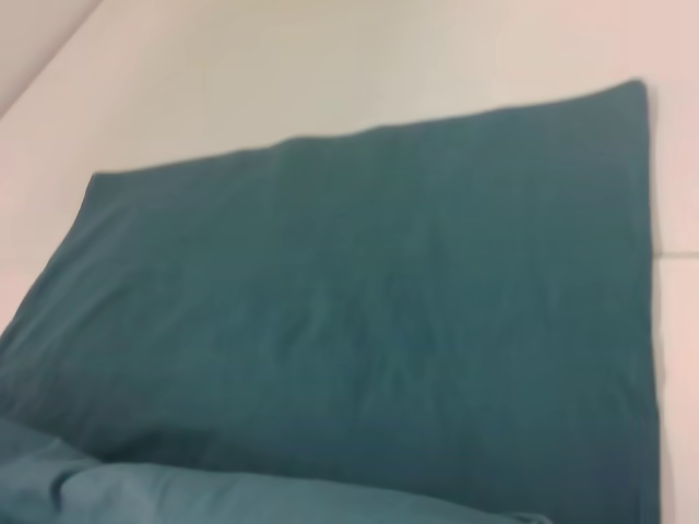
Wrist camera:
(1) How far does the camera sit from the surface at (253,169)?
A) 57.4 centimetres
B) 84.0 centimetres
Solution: A
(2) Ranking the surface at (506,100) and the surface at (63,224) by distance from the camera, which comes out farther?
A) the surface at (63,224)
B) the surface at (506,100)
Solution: A
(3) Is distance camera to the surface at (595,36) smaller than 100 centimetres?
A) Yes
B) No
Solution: A
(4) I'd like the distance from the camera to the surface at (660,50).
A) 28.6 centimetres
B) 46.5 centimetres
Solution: B
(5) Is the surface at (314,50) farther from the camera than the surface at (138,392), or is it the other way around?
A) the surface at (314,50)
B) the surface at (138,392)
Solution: A
